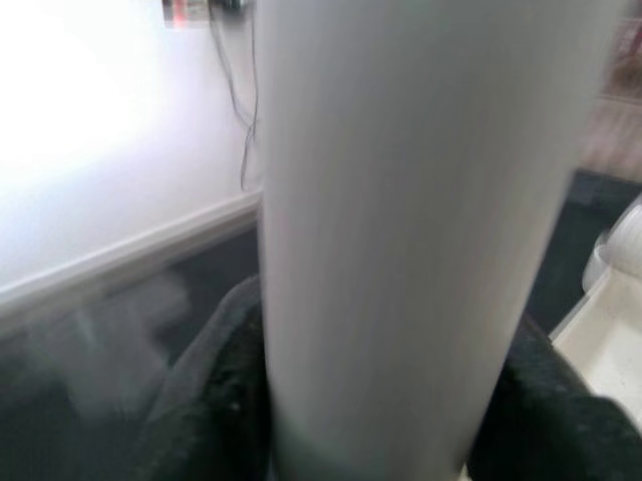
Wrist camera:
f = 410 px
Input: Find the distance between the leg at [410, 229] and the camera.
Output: Roughly 5.1 cm
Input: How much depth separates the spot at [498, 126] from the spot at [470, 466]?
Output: Roughly 2.1 cm
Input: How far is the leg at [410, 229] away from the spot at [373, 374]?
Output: Roughly 2.0 cm
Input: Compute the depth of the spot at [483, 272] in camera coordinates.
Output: Roughly 5.4 cm
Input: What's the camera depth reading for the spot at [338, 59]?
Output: Roughly 4.5 cm
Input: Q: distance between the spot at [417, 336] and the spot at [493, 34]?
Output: Roughly 3.6 cm
